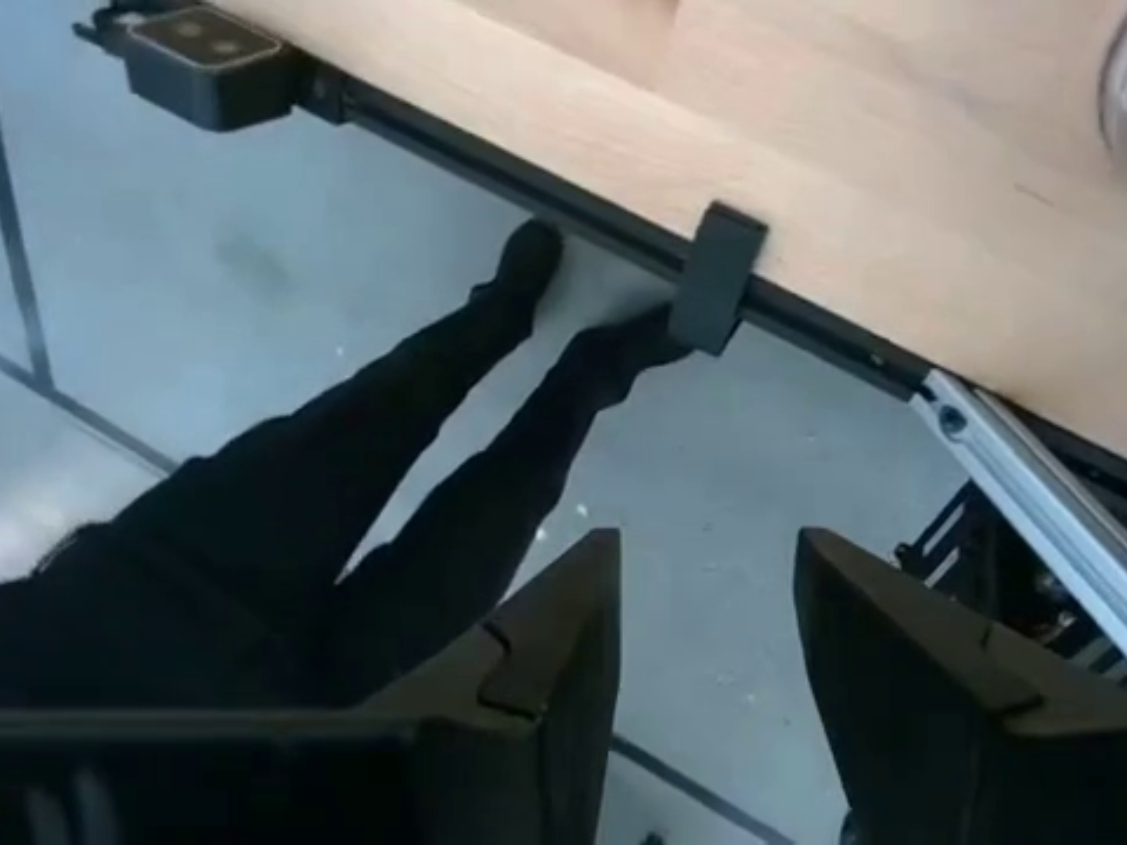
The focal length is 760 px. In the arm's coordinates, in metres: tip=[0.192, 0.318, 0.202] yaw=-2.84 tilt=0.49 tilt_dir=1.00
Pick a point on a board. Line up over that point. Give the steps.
Board: at (879, 120)
Where the gripper would land: (893, 135)
Gap right in the picture ≈ -0.006 m
Gap up in the picture ≈ 0.004 m
Picture right, in the arm's axes = (cos(yaw), sin(yaw)) = (cos(-2.84), sin(-2.84)) = (-0.955, -0.297)
Picture up, in the arm's axes = (-sin(yaw), cos(yaw)) = (0.297, -0.955)
Move = gap right * picture right + gap up * picture up = -0.006 * (-0.955, -0.297) + 0.004 * (0.297, -0.955) = (0.007, -0.002) m
Target = tip + move = (0.192, 0.318) + (0.007, -0.002) = (0.199, 0.316) m
Distance to move = sqrt(0.007^2 + (-0.002)^2) = 0.007 m
Lined up before moving (within 0.02 m)? 0.007 < 0.02, so yes
